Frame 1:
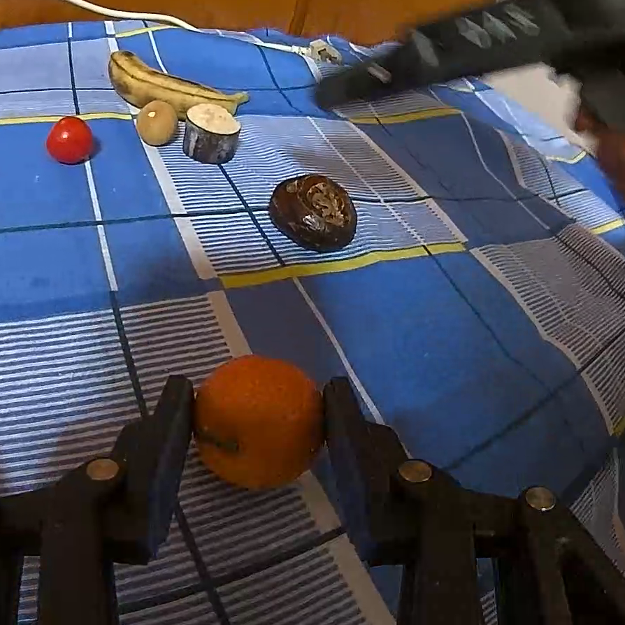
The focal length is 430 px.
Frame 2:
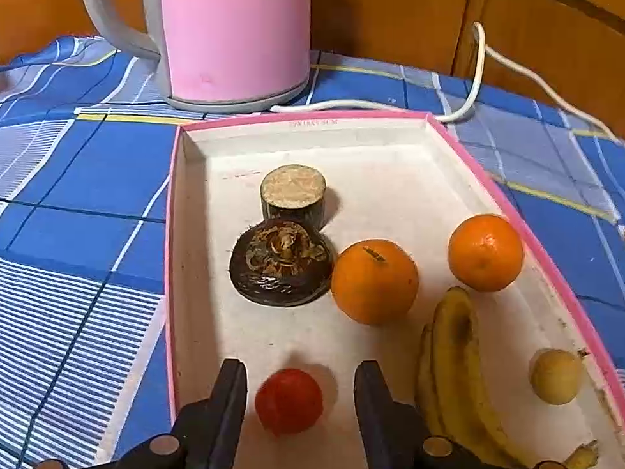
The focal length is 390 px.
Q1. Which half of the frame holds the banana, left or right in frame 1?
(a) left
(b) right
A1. a

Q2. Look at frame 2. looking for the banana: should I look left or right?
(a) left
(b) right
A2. b

